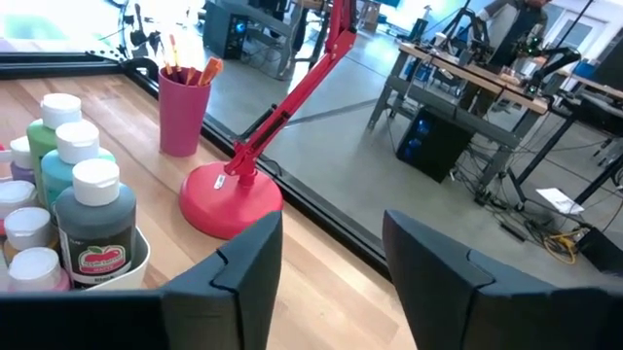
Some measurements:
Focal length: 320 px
Q: If the camera's view of one object were obstructed by the other after lining them up, which would be doing the obstructing, the red cup @ <182, 97> or the white cap @ <95, 171>?
A: the white cap
Q: Assuming they are the same real size, which would fill less of this camera's frame, the red cup @ <182, 97> or the white cap @ <95, 171>?
A: the red cup
